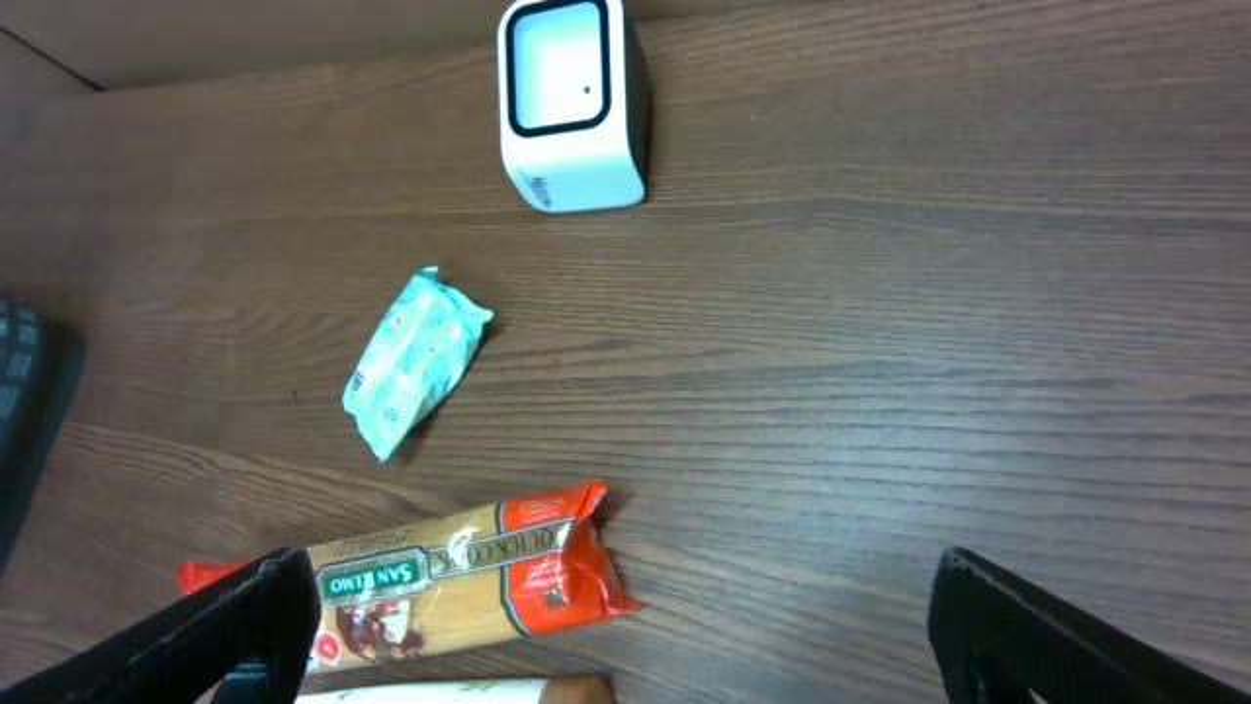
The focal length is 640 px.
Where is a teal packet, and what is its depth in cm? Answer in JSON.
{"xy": [423, 343], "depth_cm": 44.1}
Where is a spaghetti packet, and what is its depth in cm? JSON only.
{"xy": [489, 575], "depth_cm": 35.6}
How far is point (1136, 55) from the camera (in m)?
0.353
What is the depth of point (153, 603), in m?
0.495
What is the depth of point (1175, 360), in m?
0.306
